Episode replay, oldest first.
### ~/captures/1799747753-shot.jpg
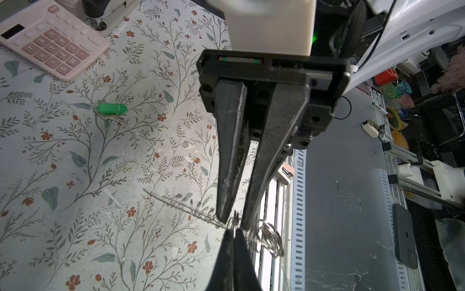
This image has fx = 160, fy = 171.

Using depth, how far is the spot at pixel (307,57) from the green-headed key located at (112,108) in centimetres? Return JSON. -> {"estimate_cm": 34.9}
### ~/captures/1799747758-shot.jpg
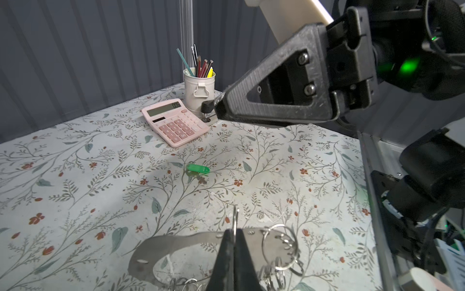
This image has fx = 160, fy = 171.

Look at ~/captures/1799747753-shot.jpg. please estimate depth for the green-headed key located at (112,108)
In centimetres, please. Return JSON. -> {"estimate_cm": 31.3}
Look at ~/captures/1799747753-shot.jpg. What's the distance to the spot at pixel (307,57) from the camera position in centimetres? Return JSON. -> {"estimate_cm": 10.2}
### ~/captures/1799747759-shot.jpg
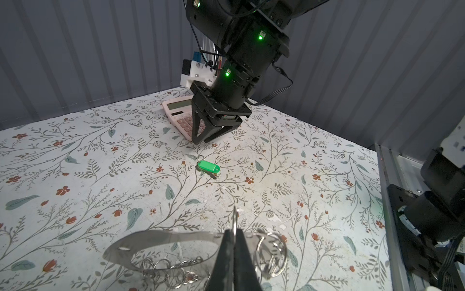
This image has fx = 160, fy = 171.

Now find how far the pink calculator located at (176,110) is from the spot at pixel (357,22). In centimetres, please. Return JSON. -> {"estimate_cm": 55.3}
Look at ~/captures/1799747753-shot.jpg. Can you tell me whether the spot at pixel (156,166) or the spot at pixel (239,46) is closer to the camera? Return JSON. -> {"estimate": "spot at pixel (239,46)"}
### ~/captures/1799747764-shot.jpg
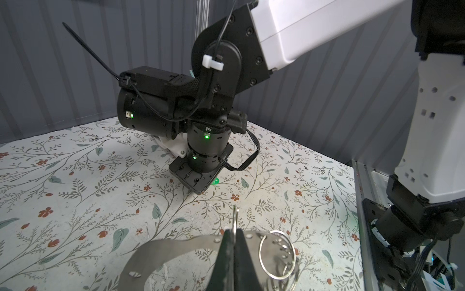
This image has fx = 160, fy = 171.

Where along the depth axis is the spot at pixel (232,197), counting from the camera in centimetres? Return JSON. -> {"estimate_cm": 35.3}
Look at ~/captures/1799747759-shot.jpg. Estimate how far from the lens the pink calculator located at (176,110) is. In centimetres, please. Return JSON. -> {"estimate_cm": 45.2}
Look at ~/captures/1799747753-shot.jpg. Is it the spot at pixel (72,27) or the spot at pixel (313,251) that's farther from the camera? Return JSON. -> {"estimate": "spot at pixel (313,251)"}
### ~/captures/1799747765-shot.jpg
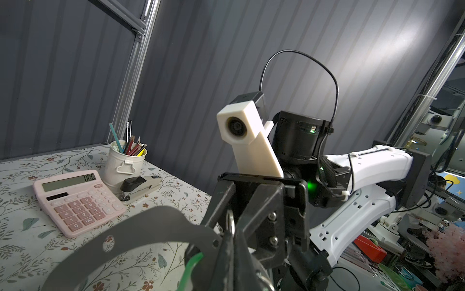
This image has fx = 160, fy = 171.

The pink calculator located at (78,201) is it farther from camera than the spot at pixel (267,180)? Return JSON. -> {"estimate": true}
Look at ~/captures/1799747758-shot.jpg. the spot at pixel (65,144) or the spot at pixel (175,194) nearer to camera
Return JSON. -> {"estimate": "spot at pixel (175,194)"}
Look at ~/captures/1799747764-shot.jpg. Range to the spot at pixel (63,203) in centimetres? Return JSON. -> {"estimate_cm": 27.3}
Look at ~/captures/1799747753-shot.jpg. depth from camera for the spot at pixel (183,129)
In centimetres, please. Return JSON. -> {"estimate_cm": 36.0}
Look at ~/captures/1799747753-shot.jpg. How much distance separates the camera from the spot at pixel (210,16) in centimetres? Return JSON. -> {"estimate_cm": 49.5}
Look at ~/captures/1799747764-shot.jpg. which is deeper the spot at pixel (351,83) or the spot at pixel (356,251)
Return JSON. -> {"estimate": "spot at pixel (351,83)"}
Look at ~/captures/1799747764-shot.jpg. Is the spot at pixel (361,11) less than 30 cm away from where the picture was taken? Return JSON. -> {"estimate": true}
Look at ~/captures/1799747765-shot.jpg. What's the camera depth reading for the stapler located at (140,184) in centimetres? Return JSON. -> {"estimate_cm": 46.4}
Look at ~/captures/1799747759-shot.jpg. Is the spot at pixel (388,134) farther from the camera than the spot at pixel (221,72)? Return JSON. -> {"estimate": true}
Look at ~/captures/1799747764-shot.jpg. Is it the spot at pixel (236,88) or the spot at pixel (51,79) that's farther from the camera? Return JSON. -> {"estimate": "spot at pixel (51,79)"}
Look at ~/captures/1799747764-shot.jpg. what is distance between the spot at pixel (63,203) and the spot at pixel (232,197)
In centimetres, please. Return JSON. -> {"estimate_cm": 29.5}
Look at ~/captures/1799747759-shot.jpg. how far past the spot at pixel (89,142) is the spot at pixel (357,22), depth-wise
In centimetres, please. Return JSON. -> {"estimate_cm": 10.7}
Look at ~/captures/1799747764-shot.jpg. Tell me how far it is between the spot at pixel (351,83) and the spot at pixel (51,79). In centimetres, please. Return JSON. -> {"estimate_cm": 82.2}
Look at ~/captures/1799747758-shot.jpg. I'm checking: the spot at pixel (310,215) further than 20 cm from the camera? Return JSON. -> {"estimate": true}
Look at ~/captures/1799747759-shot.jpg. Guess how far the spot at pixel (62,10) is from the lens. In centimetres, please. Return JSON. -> {"estimate_cm": 35.6}
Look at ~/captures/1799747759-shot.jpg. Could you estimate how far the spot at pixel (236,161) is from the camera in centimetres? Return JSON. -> {"estimate_cm": 37.7}
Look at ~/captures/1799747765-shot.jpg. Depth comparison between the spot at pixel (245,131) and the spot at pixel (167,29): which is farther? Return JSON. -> {"estimate": "spot at pixel (167,29)"}
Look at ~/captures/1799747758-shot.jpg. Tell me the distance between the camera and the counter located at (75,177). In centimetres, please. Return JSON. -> {"estimate_cm": 30.0}
